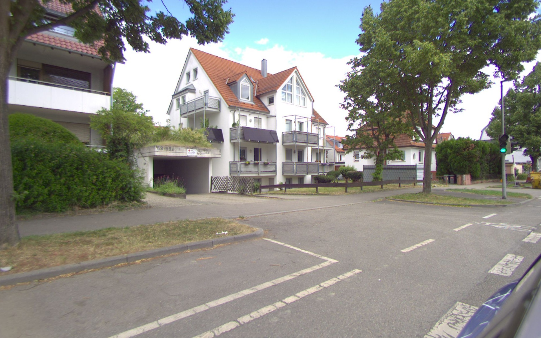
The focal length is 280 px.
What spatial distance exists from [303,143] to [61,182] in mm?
20736

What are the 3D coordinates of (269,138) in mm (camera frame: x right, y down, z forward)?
(213, -2300, 24180)

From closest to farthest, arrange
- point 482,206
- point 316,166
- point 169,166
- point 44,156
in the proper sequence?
point 44,156, point 482,206, point 169,166, point 316,166

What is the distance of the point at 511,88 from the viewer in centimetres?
3444

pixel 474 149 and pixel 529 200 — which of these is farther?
pixel 474 149

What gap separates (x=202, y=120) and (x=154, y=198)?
42.7 ft

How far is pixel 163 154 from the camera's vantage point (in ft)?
48.7

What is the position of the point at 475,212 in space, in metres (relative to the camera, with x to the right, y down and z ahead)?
(7.48, 1.61, 10.04)

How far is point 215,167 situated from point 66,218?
1821cm

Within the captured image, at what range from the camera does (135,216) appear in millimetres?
7399

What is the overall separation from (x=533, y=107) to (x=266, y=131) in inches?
1257

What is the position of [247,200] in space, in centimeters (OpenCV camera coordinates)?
(-84, 143, 1211)

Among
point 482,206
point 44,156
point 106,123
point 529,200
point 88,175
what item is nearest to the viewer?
point 44,156

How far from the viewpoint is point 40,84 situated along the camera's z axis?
1292 centimetres

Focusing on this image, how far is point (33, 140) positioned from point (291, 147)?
21678 millimetres

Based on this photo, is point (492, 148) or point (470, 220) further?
point (492, 148)

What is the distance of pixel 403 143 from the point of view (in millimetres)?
34027

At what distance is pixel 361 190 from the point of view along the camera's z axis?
1656 cm

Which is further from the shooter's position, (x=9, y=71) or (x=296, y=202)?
(x=296, y=202)

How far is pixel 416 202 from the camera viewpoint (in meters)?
12.7

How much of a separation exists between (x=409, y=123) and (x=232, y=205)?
1422 cm

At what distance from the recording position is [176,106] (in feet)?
96.6

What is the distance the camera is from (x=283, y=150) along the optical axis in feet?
85.8
